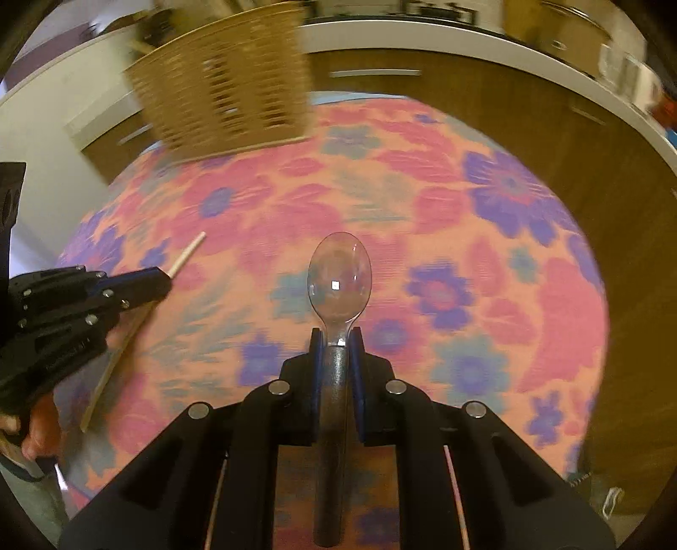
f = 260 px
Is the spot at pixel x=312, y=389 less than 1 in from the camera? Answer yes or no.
no
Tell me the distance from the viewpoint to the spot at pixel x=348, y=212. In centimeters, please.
approx. 17.7 cm
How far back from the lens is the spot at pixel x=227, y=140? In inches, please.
approx. 9.0 in
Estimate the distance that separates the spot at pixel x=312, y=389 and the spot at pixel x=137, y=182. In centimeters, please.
approx. 34.3 cm
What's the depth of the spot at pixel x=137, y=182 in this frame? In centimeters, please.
approx. 25.0 cm
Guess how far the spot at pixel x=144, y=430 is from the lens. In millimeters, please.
approx. 108 mm
